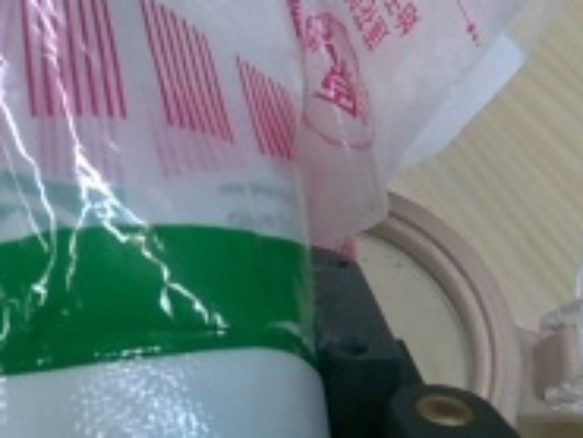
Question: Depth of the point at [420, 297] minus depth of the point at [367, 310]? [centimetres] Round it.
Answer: I'd say 7 cm.

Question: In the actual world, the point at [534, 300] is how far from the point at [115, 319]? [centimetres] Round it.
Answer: About 22 cm.

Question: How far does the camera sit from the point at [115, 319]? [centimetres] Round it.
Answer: Around 7 cm.

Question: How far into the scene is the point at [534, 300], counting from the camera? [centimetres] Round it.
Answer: Around 26 cm.

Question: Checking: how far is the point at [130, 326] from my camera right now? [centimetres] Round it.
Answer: Its depth is about 7 cm.

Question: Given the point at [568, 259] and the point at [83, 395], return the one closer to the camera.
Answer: That would be the point at [83, 395].

